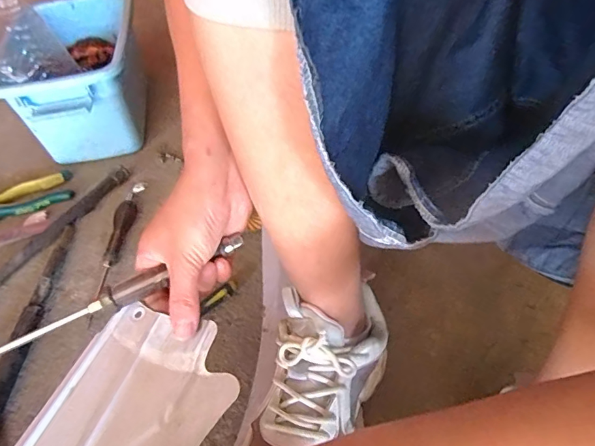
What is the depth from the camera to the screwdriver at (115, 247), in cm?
61.9
